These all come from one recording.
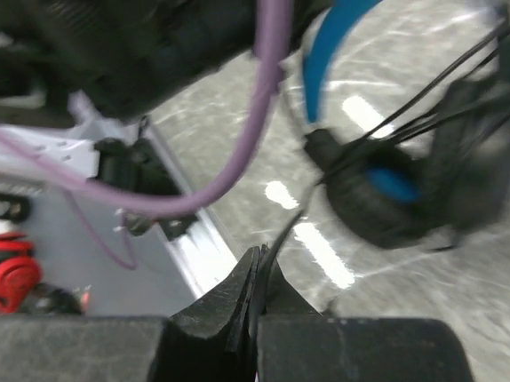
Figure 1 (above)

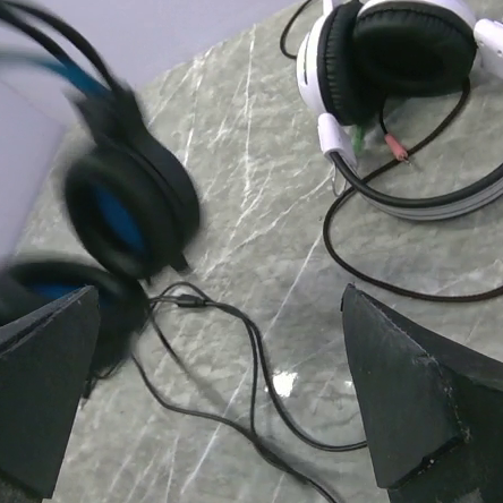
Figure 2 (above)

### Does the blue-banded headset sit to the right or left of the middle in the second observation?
Left.

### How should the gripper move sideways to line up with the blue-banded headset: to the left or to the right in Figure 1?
Right.

